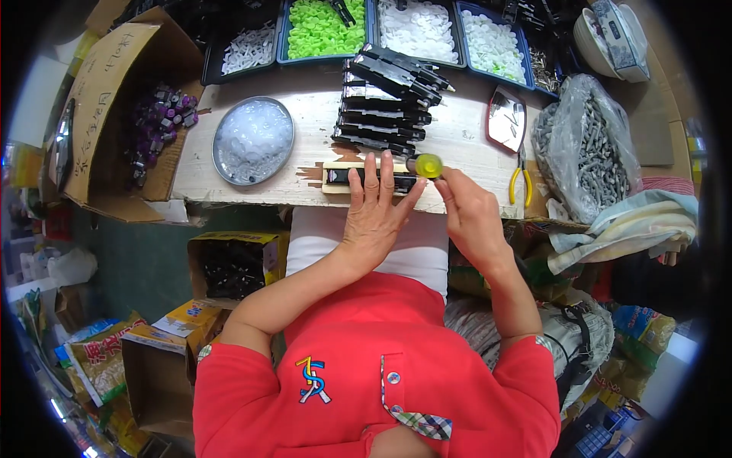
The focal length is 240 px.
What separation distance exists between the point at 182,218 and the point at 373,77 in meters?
0.389

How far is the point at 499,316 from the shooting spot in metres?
0.263

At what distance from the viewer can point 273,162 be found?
337mm

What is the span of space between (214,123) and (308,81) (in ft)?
0.599

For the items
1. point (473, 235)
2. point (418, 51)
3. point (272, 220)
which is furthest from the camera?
point (272, 220)

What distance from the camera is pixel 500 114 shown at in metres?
0.335

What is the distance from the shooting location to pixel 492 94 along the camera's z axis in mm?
326

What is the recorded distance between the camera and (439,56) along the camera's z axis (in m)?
0.285

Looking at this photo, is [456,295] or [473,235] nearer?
[473,235]

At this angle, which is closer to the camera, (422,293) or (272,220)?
(422,293)

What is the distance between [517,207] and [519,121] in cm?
16.3

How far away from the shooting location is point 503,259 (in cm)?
21.5

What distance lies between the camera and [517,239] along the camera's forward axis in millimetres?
556

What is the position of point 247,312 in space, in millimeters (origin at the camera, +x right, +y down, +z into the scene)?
(-152, 124, 280)

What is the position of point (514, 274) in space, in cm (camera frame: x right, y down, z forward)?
(18.0, 6.2, 22.5)

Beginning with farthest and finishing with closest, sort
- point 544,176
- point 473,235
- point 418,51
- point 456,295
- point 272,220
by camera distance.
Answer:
point 272,220 → point 456,295 → point 544,176 → point 418,51 → point 473,235

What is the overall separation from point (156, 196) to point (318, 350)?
1.360 ft

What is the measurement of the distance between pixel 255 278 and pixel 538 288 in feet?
2.936

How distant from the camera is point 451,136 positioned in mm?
336

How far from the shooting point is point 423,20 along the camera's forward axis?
0.273 metres

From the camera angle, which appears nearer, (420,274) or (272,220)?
(420,274)

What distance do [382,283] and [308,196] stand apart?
0.647ft

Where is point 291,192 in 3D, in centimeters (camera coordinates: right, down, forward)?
(-10.0, -4.3, 34.0)
